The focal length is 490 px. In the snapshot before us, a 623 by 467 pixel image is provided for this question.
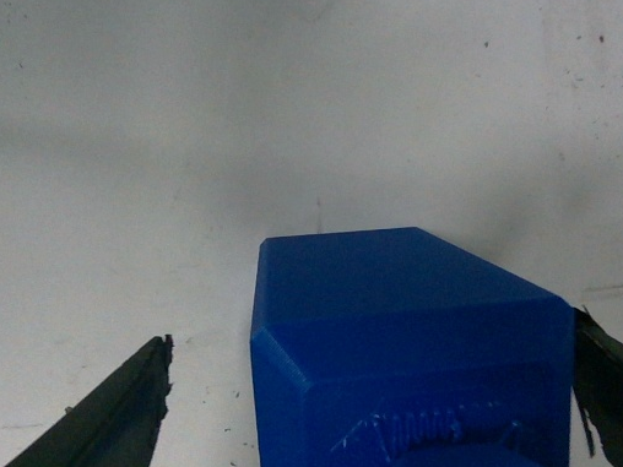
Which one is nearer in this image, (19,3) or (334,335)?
(334,335)

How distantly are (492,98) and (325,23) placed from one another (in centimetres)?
5.0

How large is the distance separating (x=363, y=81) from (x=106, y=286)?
0.089 metres

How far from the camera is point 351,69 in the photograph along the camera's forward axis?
0.425 feet

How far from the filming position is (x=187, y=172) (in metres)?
0.129

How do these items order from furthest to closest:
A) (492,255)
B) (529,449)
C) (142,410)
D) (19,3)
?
(492,255) > (19,3) > (142,410) > (529,449)

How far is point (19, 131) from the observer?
12.3 cm

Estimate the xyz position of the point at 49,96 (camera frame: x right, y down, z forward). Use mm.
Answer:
(-67, -35, 123)

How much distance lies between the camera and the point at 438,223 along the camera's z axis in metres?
0.139

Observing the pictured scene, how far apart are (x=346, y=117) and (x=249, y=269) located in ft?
0.161

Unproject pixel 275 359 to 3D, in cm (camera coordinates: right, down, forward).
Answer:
(-0.5, 1.7, 6.7)

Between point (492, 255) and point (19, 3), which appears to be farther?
point (492, 255)

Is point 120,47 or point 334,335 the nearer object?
point 334,335

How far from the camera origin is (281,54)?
0.127m

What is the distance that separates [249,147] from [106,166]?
0.038 meters

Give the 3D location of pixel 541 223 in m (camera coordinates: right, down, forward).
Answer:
(0.067, -0.003, 0.142)

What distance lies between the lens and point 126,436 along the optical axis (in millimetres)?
81

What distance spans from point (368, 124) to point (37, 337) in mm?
107

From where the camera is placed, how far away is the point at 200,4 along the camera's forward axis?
0.123 m

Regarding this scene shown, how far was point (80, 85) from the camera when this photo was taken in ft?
0.403

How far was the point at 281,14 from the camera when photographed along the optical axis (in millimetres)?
125

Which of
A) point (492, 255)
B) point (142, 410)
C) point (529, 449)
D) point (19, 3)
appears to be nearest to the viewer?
point (529, 449)
